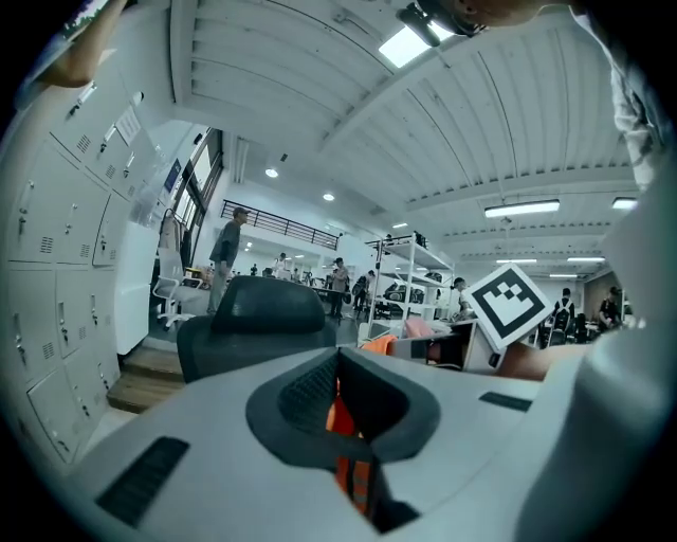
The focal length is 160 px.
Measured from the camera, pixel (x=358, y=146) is 1.800 metres away.
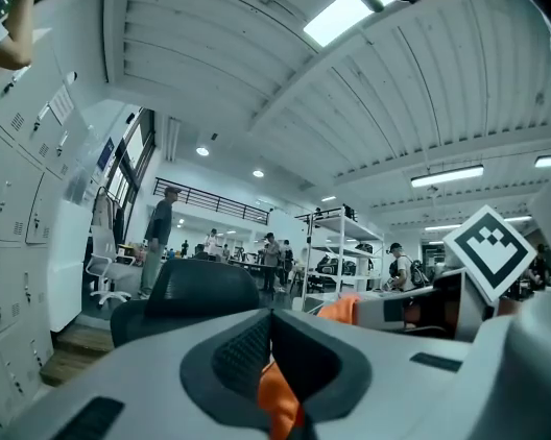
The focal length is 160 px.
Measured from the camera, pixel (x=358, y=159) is 2.475 metres away.
